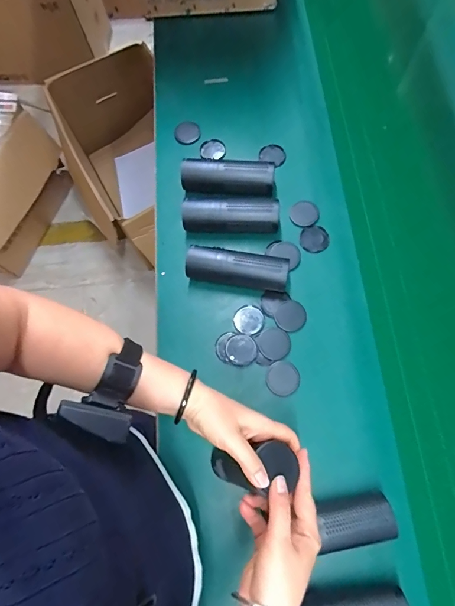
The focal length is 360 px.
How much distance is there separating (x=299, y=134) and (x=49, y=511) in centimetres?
71.0

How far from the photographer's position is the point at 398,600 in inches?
16.64

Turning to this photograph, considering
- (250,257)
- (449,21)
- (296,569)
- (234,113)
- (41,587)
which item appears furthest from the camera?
(449,21)

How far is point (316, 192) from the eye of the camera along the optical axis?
2.161ft

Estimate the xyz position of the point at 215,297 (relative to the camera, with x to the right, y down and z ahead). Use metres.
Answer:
(-0.020, -0.008, 0.603)

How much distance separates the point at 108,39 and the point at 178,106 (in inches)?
59.73

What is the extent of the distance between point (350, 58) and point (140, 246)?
0.739 metres

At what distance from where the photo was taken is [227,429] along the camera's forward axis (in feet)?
1.164

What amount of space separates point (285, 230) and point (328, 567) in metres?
0.518

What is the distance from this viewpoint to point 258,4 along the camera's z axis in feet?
2.715

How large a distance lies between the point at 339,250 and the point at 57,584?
1.888 ft

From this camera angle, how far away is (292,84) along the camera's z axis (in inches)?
29.01

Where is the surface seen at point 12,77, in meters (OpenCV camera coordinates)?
(-1.087, -1.141, 1.808)

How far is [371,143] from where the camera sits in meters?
0.703

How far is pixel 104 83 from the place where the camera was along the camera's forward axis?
1386 mm

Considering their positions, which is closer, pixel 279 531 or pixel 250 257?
pixel 279 531

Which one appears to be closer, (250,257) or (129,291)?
(250,257)

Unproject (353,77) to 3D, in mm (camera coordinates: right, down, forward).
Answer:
(274, -489, 778)

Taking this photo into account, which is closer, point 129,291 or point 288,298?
point 288,298

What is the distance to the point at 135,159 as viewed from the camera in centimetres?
154.0

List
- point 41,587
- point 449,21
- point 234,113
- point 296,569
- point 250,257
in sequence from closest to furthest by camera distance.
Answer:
point 41,587
point 296,569
point 250,257
point 234,113
point 449,21

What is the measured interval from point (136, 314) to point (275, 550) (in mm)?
1193

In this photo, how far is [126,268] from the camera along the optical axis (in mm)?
1428
